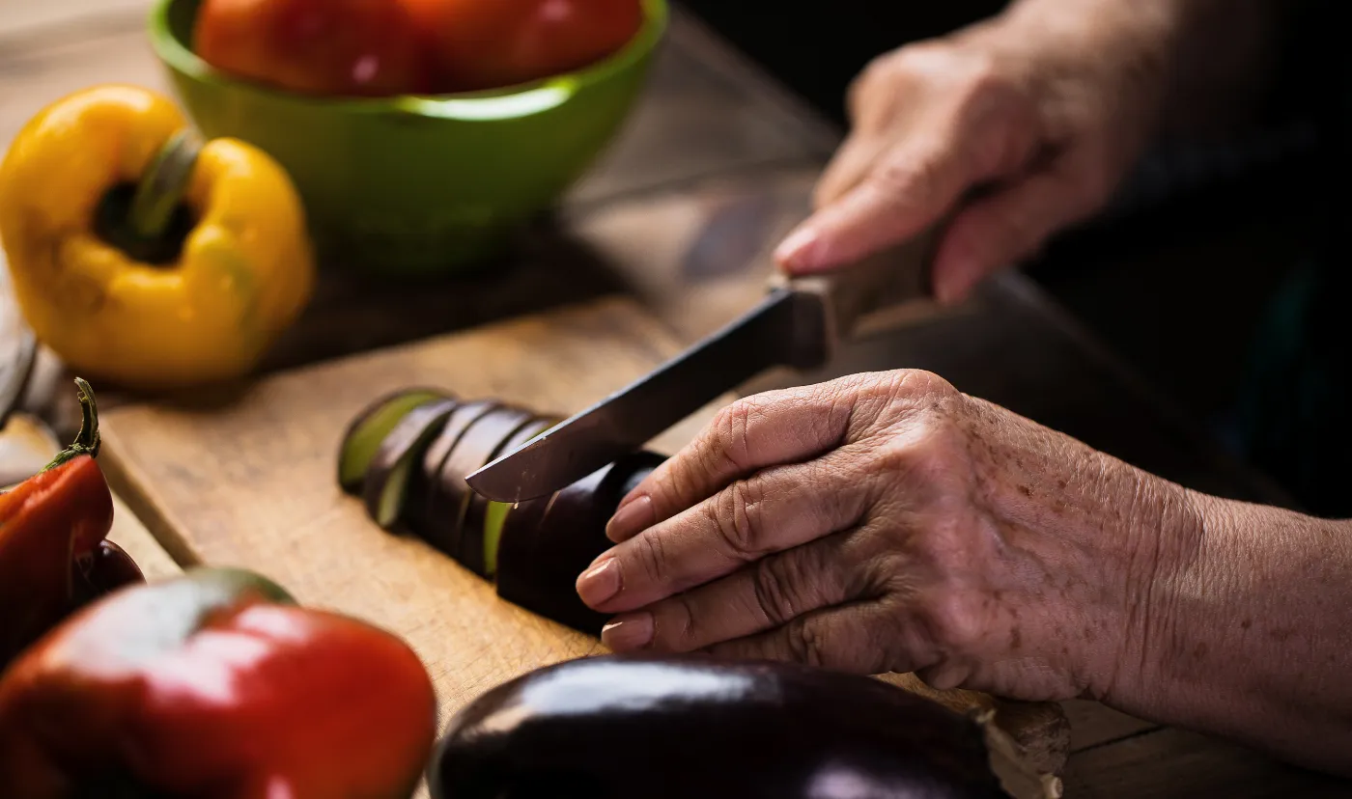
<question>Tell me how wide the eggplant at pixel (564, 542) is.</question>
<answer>Approximately 0.051 m.</answer>
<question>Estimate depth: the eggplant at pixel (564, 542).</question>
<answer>Approximately 0.525 m.</answer>
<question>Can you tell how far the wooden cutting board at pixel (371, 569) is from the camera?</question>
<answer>Approximately 0.552 m.</answer>
